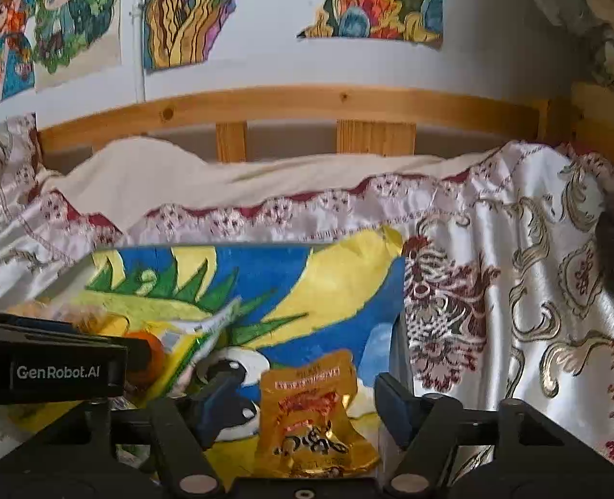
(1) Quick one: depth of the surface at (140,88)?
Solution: The surface at (140,88) sits about 0.591 metres away.
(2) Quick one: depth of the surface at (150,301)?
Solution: The surface at (150,301) sits about 0.335 metres away.
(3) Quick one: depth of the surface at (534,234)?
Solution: The surface at (534,234) sits about 0.285 metres away.
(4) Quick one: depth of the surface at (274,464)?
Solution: The surface at (274,464) sits about 0.151 metres away.
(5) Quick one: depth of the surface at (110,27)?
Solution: The surface at (110,27) sits about 0.539 metres away.
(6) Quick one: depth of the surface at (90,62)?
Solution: The surface at (90,62) sits about 0.571 metres away.
